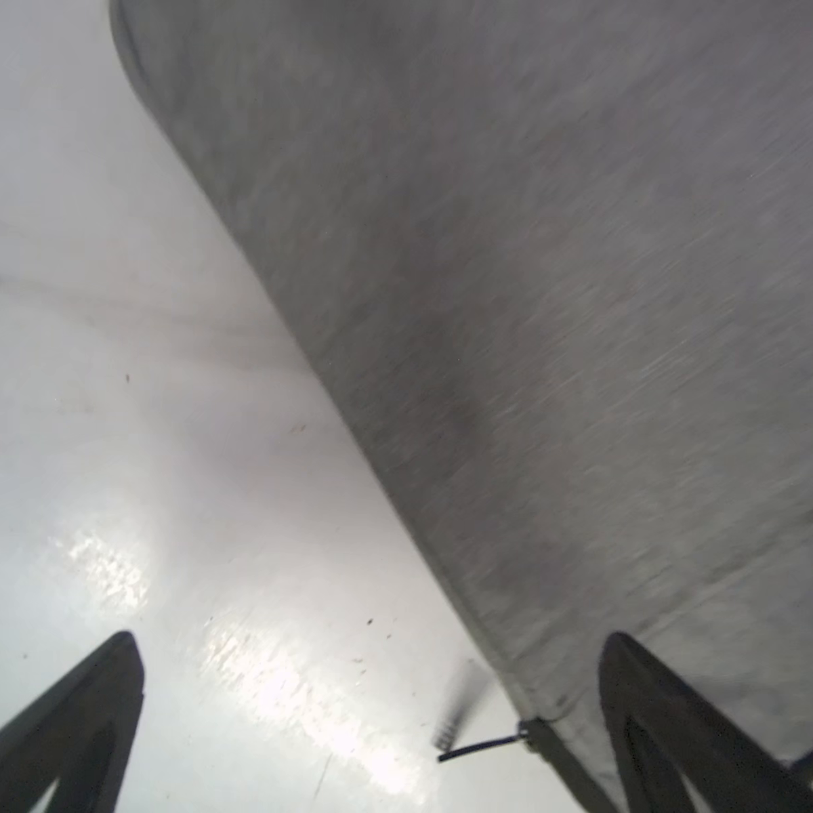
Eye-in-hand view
**From the wrist cam's point of view, where is the grey fabric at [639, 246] relative to the gripper's aim, horizontally and vertically? (in mm) Use signs: + is right and up.**
79, 65

**Would the grey fabric remain out ahead of the end effector after it moves 40 mm forward? Return a boolean.**
true

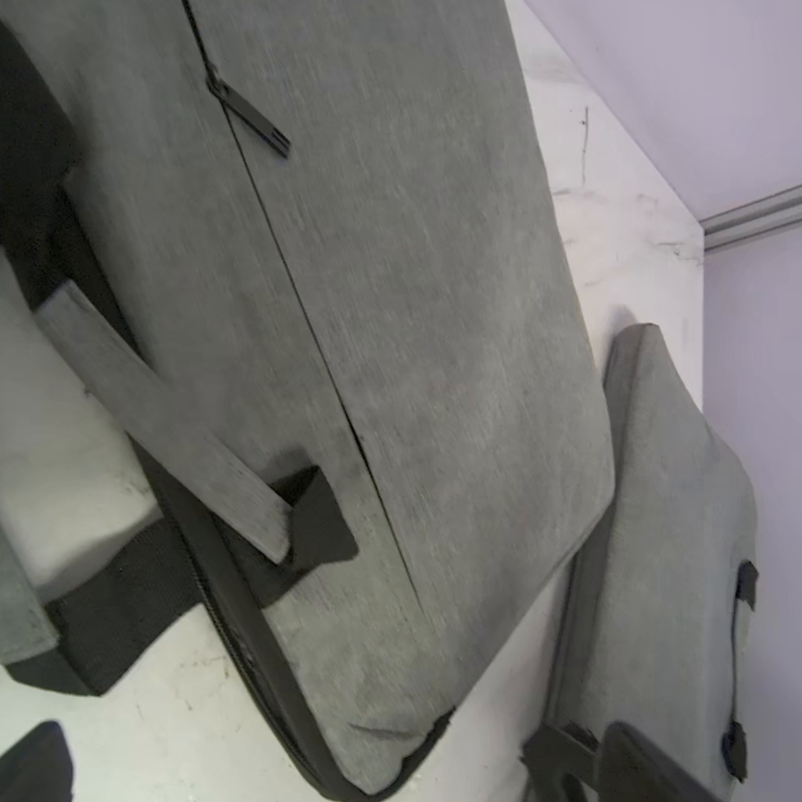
**From the wrist cam's point of view, where is the zipper at [226, 94] relative to the gripper's aim, horizontally and vertically? (in mm) Use signs: + is right and up.**
-41, 110

**Would the zipper at [226, 94] remain out ahead of the end effector after it moves 200 mm forward? Return a boolean.**
false

